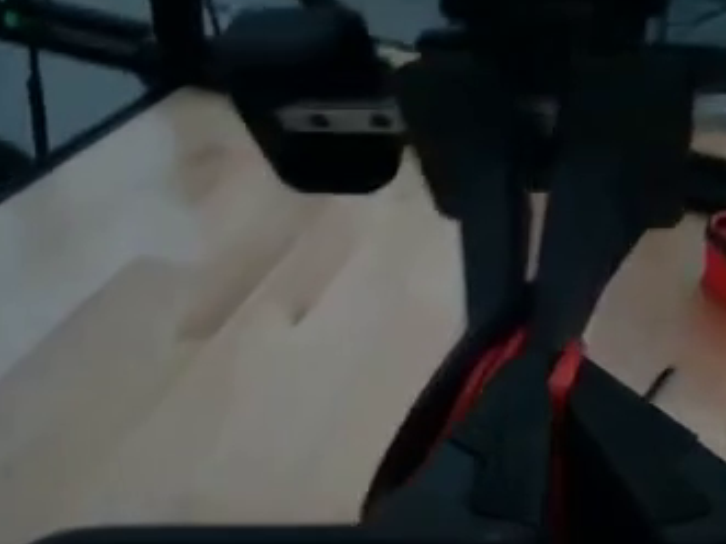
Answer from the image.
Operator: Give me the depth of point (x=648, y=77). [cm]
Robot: 15.6
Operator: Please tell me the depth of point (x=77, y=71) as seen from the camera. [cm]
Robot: 72.6
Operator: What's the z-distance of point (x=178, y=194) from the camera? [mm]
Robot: 563
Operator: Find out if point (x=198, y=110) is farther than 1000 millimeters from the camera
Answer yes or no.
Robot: no
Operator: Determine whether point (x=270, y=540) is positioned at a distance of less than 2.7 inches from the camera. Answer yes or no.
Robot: yes
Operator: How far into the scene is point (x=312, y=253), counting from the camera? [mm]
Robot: 509
